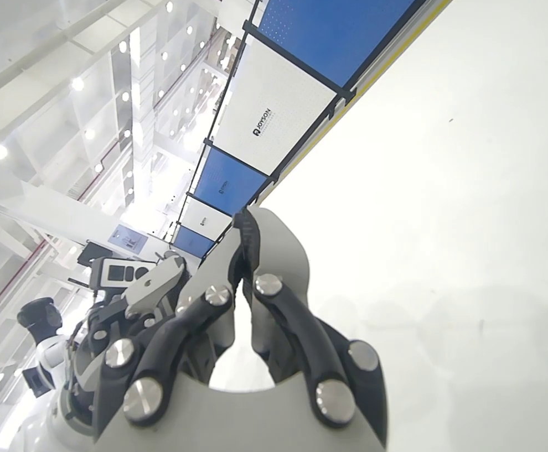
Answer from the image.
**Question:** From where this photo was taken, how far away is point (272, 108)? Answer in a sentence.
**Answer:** As far as I can tell, point (272, 108) is 2.57 m from the camera.

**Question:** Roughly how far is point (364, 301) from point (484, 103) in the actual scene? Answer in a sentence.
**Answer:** Between point (364, 301) and point (484, 103), the distance is 0.18 m.

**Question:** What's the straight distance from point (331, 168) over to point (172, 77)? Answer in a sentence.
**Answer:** The 3D distance between point (331, 168) and point (172, 77) comes to 8.57 m.

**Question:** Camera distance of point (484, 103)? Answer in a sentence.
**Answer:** The photo places point (484, 103) at a depth of 0.22 m.

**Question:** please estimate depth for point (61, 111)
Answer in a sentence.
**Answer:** The range from the camera to point (61, 111) is 5.42 m.

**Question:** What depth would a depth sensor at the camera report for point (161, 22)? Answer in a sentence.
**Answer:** Point (161, 22) sits 6.82 m from the camera.

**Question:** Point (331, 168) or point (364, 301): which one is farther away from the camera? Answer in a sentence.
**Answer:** Between point (331, 168) and point (364, 301), the object deeper in the scene is point (331, 168).

